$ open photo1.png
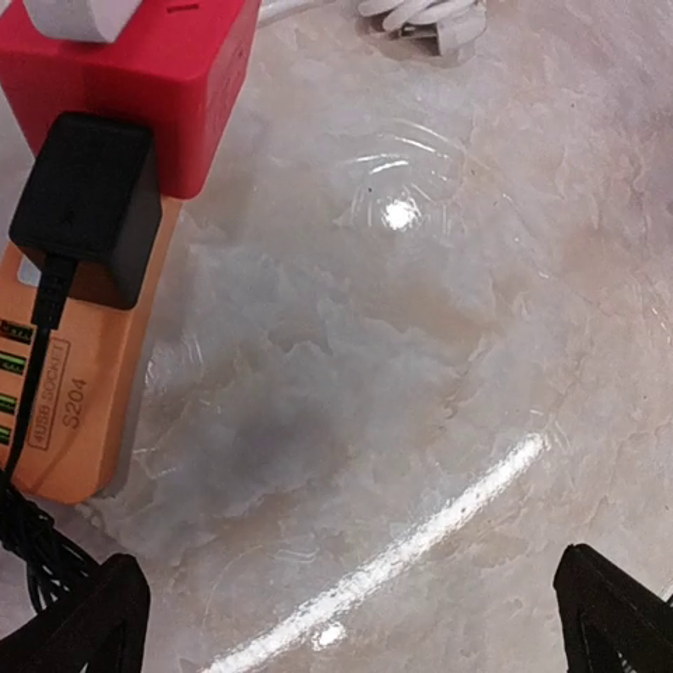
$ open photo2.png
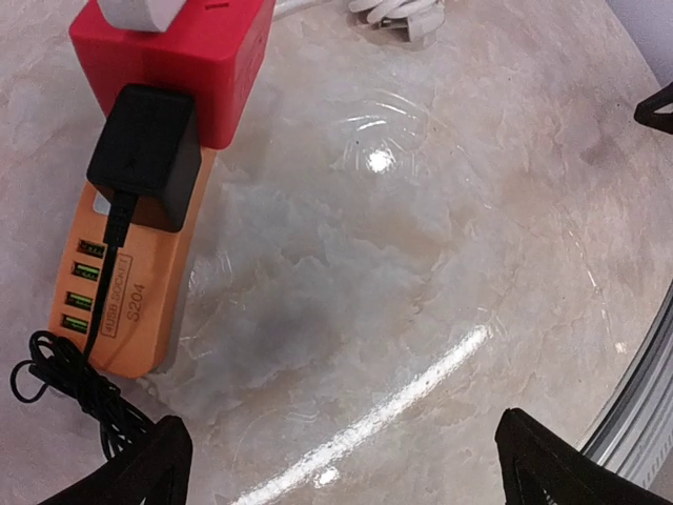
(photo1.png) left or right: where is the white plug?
left
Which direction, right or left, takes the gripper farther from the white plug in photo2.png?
right
